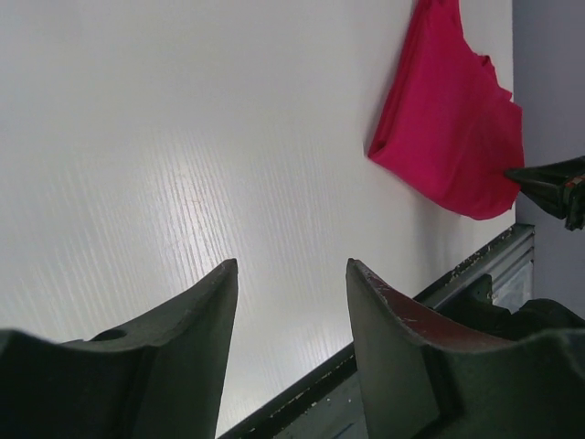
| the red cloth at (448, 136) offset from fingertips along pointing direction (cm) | 28.5 |
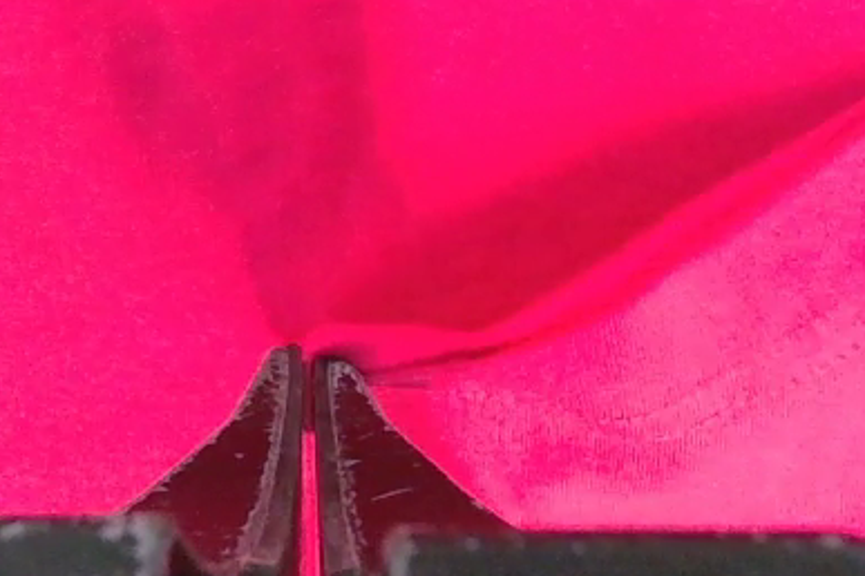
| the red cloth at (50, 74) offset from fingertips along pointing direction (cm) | 4.6 |
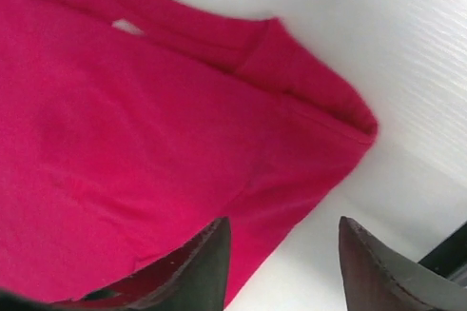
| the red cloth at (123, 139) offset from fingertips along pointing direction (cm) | 11.7 |
